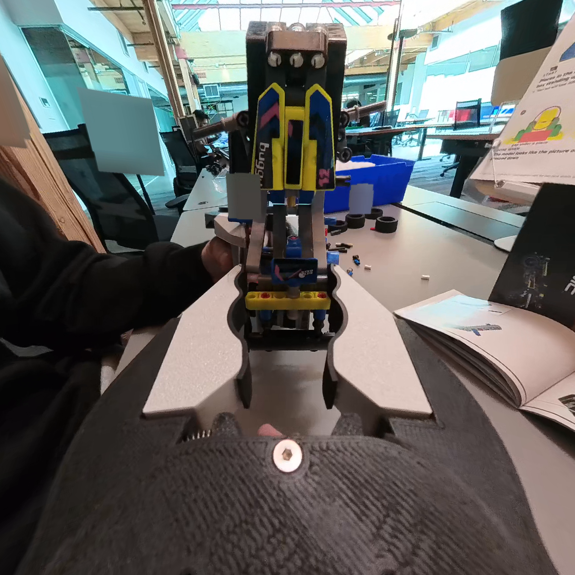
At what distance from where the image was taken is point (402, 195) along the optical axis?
2.162ft

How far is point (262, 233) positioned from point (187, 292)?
0.196 meters

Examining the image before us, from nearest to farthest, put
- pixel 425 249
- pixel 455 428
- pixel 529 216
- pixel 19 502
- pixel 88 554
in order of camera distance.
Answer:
pixel 88 554 < pixel 455 428 < pixel 19 502 < pixel 529 216 < pixel 425 249

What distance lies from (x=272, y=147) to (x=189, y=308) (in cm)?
8.1

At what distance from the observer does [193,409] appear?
0.203 feet

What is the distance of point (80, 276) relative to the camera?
295 mm

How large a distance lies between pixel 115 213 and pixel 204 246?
4.444ft

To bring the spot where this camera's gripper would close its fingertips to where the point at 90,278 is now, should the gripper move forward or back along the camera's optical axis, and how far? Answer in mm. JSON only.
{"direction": "forward", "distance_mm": 140}

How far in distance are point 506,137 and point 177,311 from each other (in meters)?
0.553

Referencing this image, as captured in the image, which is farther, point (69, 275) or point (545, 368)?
point (69, 275)

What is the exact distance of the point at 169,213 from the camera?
133.76 inches

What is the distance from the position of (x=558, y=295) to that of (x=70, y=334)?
0.527 metres

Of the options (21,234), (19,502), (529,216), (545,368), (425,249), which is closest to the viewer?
(19,502)

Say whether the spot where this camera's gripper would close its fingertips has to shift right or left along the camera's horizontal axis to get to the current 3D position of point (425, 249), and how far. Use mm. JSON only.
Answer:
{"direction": "right", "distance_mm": 244}

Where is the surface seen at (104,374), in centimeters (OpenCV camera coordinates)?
(-22.5, 10.7, 29.5)

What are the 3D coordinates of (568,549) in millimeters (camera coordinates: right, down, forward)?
(151, 141, 129)

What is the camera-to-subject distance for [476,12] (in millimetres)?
4513

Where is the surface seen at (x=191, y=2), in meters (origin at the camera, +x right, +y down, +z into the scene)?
(-1.824, -5.421, 4.585)

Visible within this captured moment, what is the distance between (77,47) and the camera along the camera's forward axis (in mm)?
3956

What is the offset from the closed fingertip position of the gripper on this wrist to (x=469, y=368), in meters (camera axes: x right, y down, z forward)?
(0.167, 0.089, 0.069)

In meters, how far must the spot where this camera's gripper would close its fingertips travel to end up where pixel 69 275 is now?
0.296

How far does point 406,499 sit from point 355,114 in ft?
0.488

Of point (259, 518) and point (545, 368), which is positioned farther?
point (545, 368)

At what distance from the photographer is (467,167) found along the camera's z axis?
2093 mm

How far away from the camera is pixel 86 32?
12.531 ft

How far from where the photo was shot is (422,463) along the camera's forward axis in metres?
0.049
